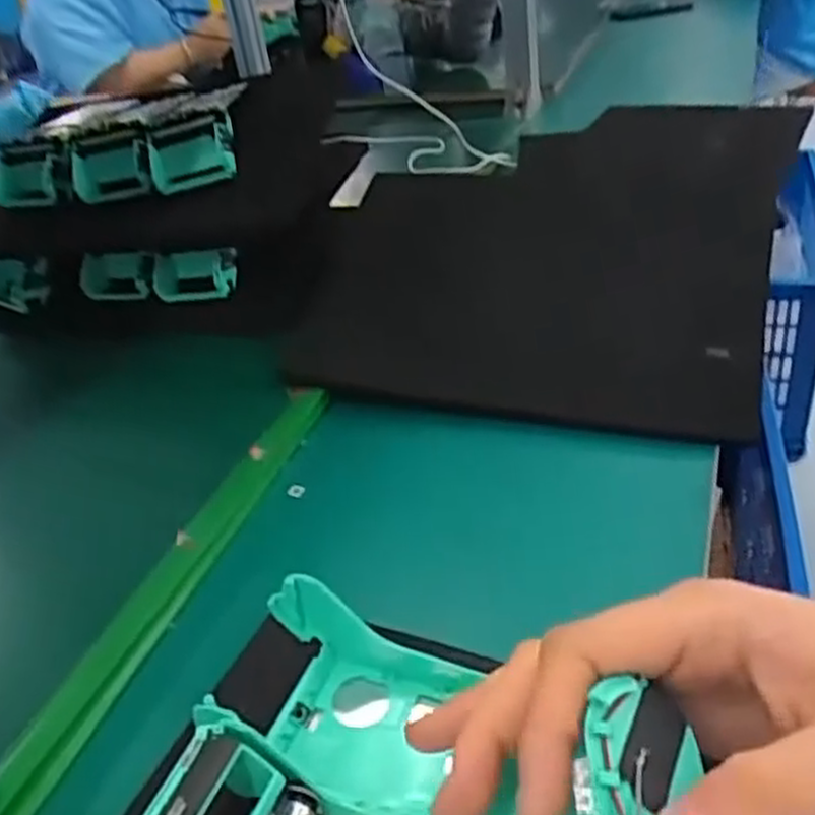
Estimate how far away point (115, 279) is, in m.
0.70
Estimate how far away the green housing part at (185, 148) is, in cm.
66.0
